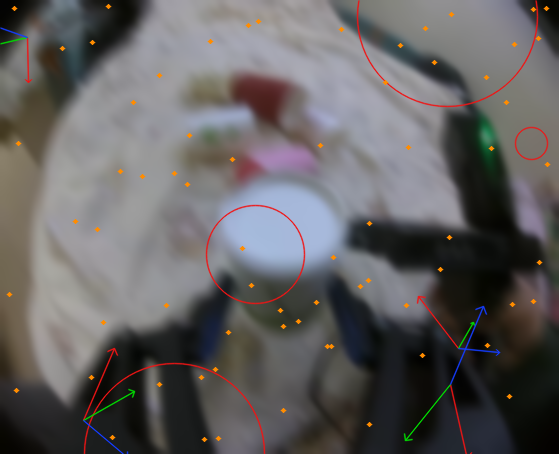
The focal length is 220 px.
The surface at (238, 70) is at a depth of 0.382 m.
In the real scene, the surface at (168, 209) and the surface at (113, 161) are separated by 0.119 m, point to point.
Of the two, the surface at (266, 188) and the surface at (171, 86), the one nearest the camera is the surface at (266, 188).
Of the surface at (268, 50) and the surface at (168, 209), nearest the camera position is the surface at (168, 209).
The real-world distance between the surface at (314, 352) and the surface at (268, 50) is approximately 0.694 m.
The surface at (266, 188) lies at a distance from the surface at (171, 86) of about 0.397 m.
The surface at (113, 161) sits 0.220 m from the camera.
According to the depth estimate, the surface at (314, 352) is 0.200 m from the camera.
